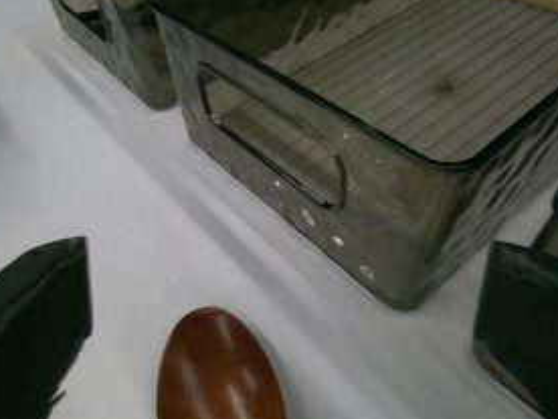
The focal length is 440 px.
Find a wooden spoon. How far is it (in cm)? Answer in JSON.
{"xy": [221, 409], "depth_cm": 13.2}
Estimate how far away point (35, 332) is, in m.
0.068
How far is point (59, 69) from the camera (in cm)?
31.1
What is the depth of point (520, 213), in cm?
18.2
